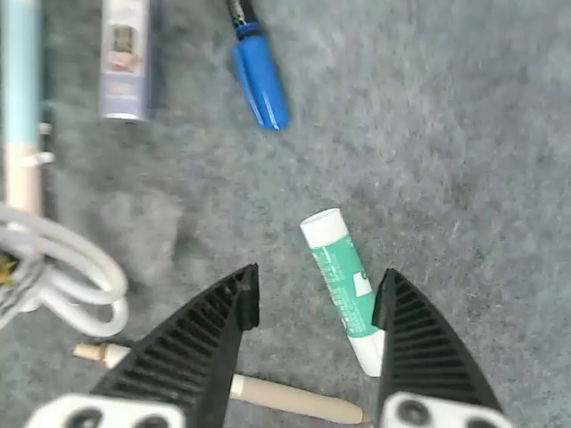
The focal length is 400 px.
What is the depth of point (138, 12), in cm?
16.5
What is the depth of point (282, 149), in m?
0.19
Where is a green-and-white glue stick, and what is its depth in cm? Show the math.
Location: (343, 285)
Endpoints: (333, 301), (370, 285)
Span in the image = √((370 - 333)² + (301 - 285)²) = 40 px
True span ≈ 1.9 cm
Distance = focal length · true span / span in the image = 400 · 1.9 / 40 = 19.0 cm
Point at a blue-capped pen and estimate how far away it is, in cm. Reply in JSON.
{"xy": [260, 80], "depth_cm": 17.4}
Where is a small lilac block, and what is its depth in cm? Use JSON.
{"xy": [126, 58], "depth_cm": 16.6}
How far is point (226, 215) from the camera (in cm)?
18.9
